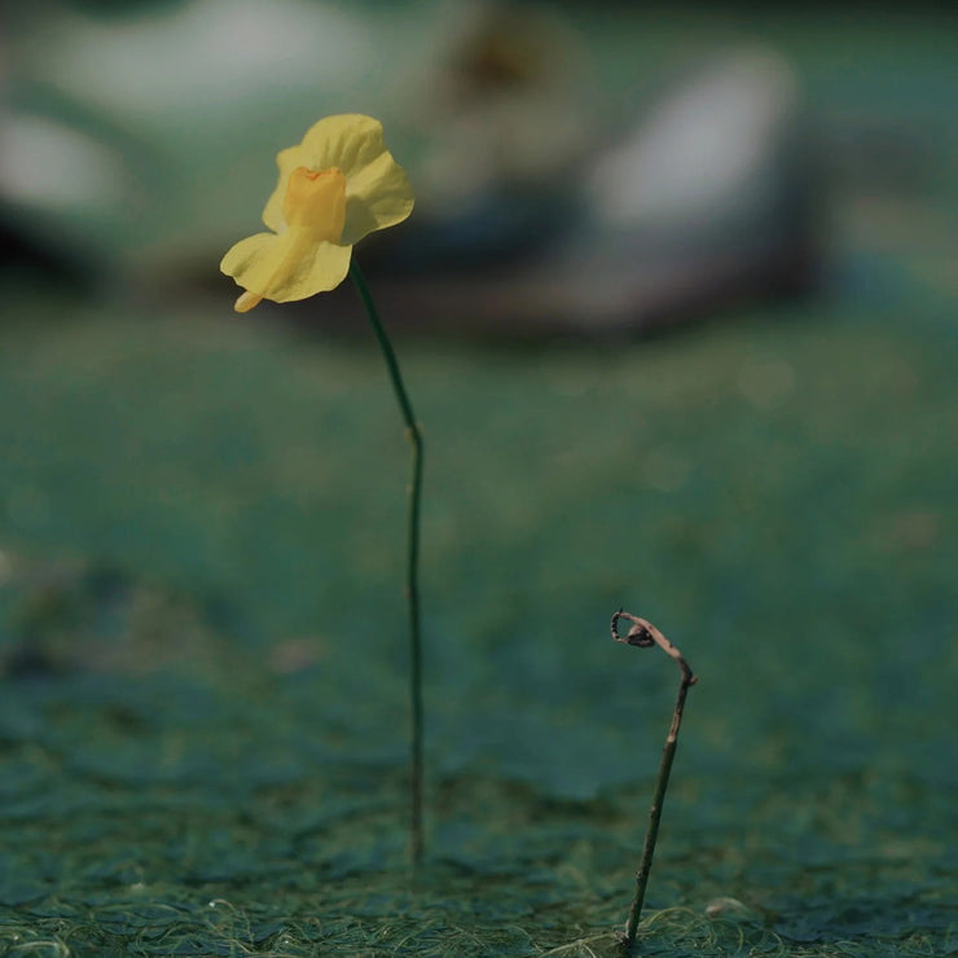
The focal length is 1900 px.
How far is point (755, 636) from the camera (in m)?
0.244
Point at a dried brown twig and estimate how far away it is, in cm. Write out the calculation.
Position in the image: (649, 640)
Edge pixels: (631, 948), (657, 629)
Apparent size = sqrt((657 - 631)^2 + (948 - 629)^2) = 320 px
Real size ≈ 2.4 cm
Depth = focal length * real size / apparent size = 1900 * 2.4 / 320 = 14.2 cm
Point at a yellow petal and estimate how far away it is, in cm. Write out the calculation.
Position in the image: (357, 168)
Edge pixels: (282, 150), (412, 197)
Apparent size = sqrt((412 - 282)^2 + (197 - 150)^2) = 138 px
Real size ≈ 1.1 cm
Depth = focal length * real size / apparent size = 1900 * 1.1 / 138 = 15.1 cm
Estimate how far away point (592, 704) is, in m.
0.228
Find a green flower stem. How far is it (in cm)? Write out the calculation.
Position in the image: (412, 552)
Edge pixels: (355, 262), (417, 862)
Apparent size = sqrt((417 - 355)^2 + (862 - 262)^2) = 603 px
Real size ≈ 5.3 cm
Depth = focal length * real size / apparent size = 1900 * 5.3 / 603 = 16.7 cm
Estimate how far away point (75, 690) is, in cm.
22.8
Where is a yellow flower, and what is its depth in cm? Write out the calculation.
Position in the image: (321, 211)
Edge pixels: (241, 312), (381, 126)
Apparent size = sqrt((381 - 241)^2 + (312 - 126)^2) = 233 px
Real size ≈ 1.8 cm
Depth = focal length * real size / apparent size = 1900 * 1.8 / 233 = 14.7 cm
